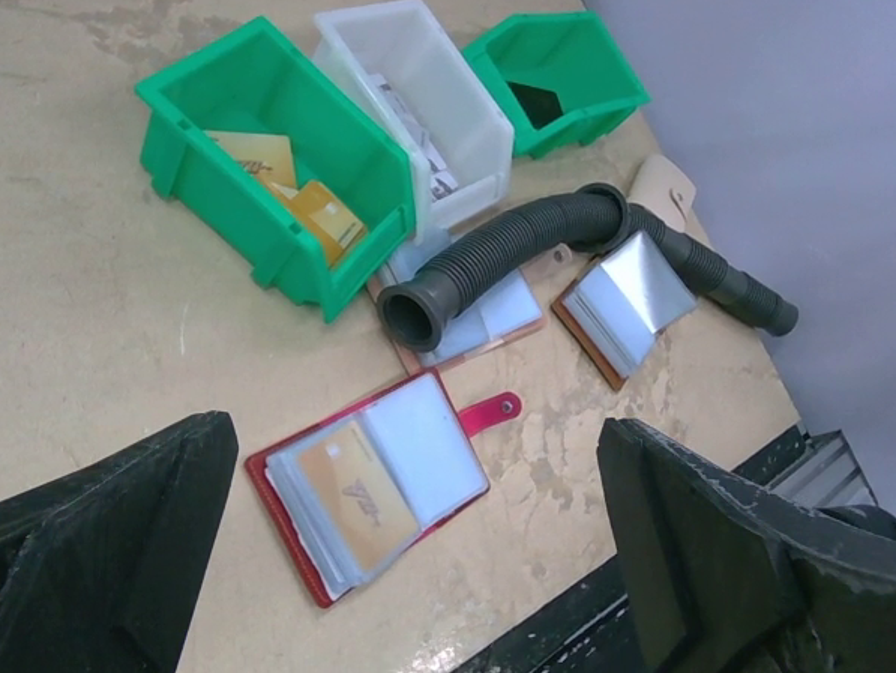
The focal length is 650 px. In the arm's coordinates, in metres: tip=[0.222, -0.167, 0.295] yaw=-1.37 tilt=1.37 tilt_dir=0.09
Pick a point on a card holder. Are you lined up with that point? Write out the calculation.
Card holder: at (419, 443)
Spot straight below the gripper: (180, 571)
Offset right in the image ~ 0.142 m
Offset up in the image ~ 0.094 m
Image right, in the arm's axes = (cos(yaw), sin(yaw)) = (cos(-1.37), sin(-1.37)) = (0.199, -0.980)
Image up, in the arm's axes = (-sin(yaw), cos(yaw)) = (0.980, 0.199)
Move = offset right * image right + offset up * image up = 0.142 * (0.199, -0.980) + 0.094 * (0.980, 0.199) = (0.120, -0.120) m
New position = tip + move = (0.222, -0.167) + (0.120, -0.120) = (0.342, -0.287) m
Length of the move = sqrt(0.120**2 + (-0.120)**2) = 0.170 m
Lined up (within 0.02 m)? 0.170 >= 0.02, so no
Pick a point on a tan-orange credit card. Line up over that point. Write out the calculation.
Tan-orange credit card: at (357, 493)
Spot straight below the gripper: (180, 571)
Offset right in the image ~ 0.098 m
Offset up in the image ~ 0.054 m
Image right, in the arm's axes = (cos(yaw), sin(yaw)) = (cos(-1.37), sin(-1.37)) = (0.199, -0.980)
Image up, in the arm's axes = (-sin(yaw), cos(yaw)) = (0.980, 0.199)
Move = offset right * image right + offset up * image up = 0.098 * (0.199, -0.980) + 0.054 * (0.980, 0.199) = (0.072, -0.085) m
New position = tip + move = (0.222, -0.167) + (0.072, -0.085) = (0.294, -0.252) m
Length of the move = sqrt(0.072**2 + (-0.085)**2) = 0.111 m
Lined up before the move (within 0.02 m)? 0.111 >= 0.02, so no
